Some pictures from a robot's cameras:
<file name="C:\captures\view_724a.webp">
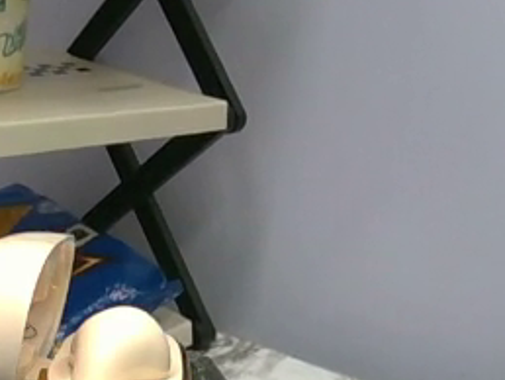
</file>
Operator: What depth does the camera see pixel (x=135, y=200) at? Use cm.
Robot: ~71.5 cm
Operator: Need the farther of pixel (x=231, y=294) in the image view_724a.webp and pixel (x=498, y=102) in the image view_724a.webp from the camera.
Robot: Pixel (x=231, y=294) in the image view_724a.webp
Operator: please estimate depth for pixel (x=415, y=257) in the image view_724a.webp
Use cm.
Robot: ~70.3 cm
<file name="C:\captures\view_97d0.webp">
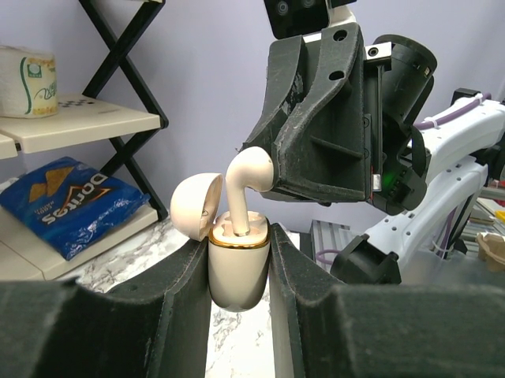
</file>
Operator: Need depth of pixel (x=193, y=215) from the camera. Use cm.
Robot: ~10.3 cm
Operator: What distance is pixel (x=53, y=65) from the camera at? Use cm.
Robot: ~48.0 cm
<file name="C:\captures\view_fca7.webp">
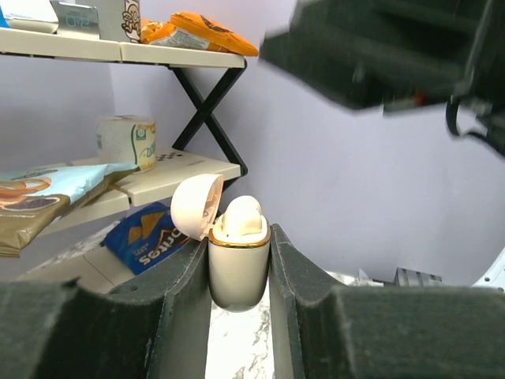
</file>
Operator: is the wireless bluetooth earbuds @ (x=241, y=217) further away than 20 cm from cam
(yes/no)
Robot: No
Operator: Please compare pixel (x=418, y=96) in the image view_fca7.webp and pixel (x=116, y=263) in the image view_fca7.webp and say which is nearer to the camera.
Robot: Pixel (x=418, y=96) in the image view_fca7.webp
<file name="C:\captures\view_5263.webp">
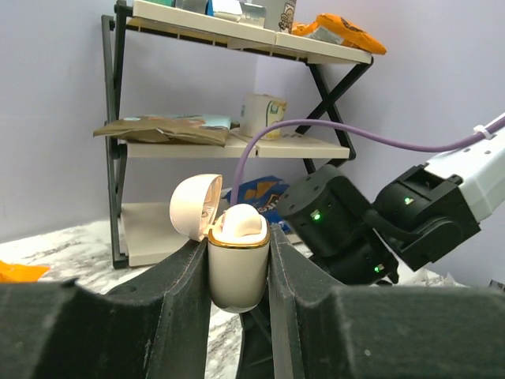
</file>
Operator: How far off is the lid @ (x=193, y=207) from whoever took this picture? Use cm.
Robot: ~10.3 cm
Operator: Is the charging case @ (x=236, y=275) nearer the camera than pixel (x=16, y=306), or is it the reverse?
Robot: Pixel (x=16, y=306)
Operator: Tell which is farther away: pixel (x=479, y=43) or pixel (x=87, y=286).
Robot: Pixel (x=479, y=43)
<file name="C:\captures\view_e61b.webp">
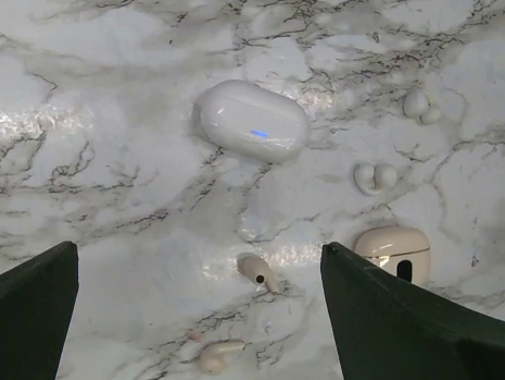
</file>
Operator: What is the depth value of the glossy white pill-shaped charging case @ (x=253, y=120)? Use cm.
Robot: ~24.5 cm
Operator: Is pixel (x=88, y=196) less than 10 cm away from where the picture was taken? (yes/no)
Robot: No
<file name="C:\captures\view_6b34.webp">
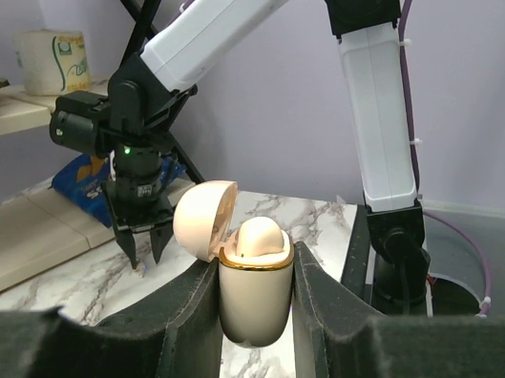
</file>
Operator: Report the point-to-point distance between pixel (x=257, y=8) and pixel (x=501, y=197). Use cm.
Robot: ~58.7 cm
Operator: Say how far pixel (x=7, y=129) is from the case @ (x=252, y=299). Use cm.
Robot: ~50.1 cm
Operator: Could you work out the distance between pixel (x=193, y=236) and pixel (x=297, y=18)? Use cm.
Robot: ~65.3 cm
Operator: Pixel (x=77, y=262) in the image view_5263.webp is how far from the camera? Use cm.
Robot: ~56.5 cm
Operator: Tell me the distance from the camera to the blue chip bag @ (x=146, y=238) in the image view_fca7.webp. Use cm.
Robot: ~67.1 cm
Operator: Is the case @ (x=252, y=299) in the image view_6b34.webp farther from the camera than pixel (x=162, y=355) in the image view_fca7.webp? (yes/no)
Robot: Yes
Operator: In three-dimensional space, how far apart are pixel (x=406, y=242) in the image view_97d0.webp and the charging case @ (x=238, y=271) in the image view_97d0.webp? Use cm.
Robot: ~38.4 cm
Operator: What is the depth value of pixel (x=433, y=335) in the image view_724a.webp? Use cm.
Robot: ~71.4 cm
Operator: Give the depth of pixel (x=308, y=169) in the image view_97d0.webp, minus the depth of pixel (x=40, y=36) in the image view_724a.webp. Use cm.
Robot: -64.8 cm
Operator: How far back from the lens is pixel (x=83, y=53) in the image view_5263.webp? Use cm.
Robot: ~60.8 cm
